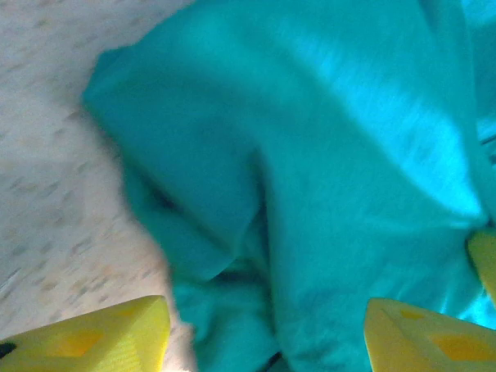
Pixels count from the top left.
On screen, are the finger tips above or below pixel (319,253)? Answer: Below.
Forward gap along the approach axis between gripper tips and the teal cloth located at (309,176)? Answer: 0.049 meters.
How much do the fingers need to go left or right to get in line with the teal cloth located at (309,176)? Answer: 0.017 meters to the right.
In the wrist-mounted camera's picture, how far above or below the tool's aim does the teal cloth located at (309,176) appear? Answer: 0.022 meters up.
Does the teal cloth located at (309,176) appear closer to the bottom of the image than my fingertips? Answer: No.
